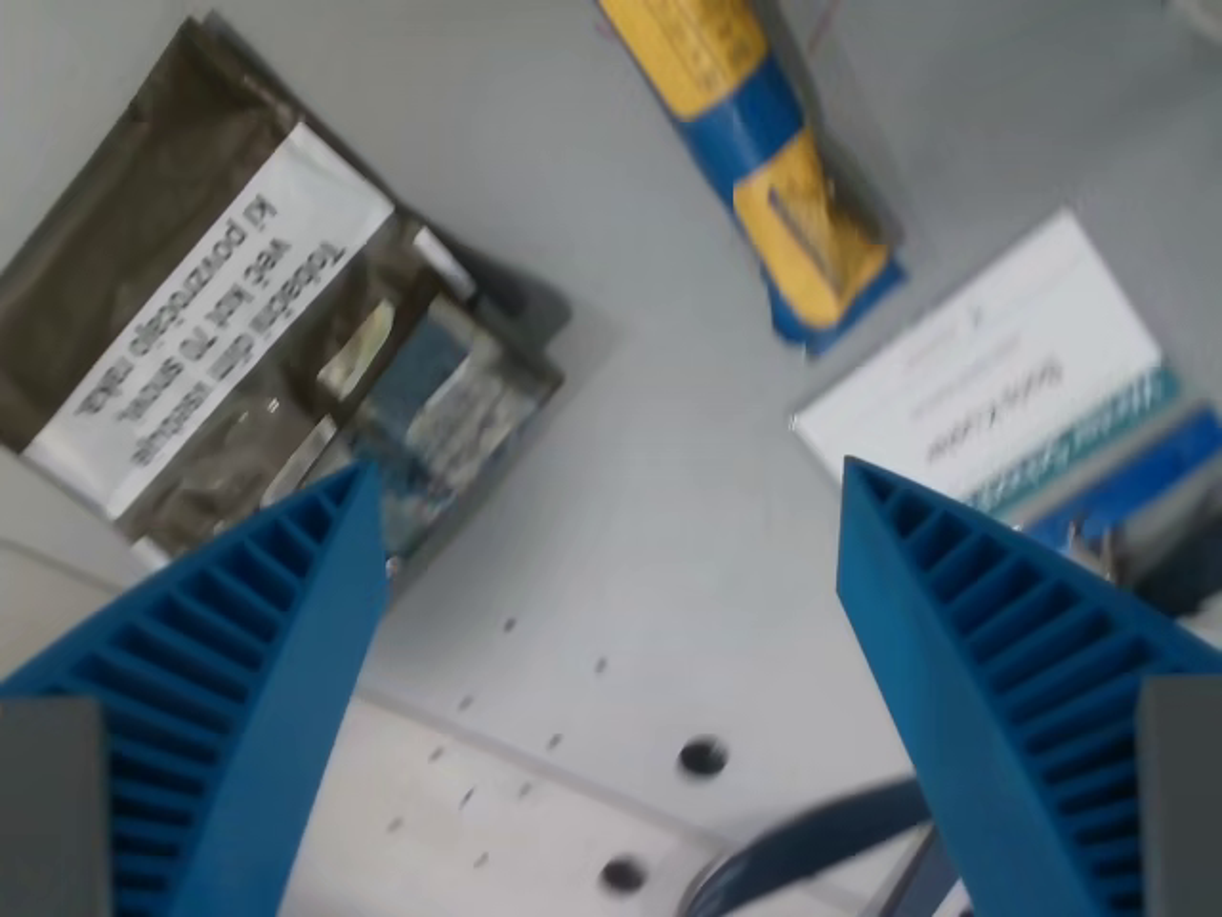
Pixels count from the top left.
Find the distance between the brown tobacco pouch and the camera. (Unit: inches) The camera is separated from the brown tobacco pouch by 14.0 in.
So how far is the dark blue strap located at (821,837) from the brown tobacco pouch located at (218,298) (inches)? Straight-line distance, the dark blue strap located at (821,837) to the brown tobacco pouch located at (218,298): 11.3 in.
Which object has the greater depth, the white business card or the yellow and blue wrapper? Of the white business card and the yellow and blue wrapper, the more distant from the viewpoint is the white business card.
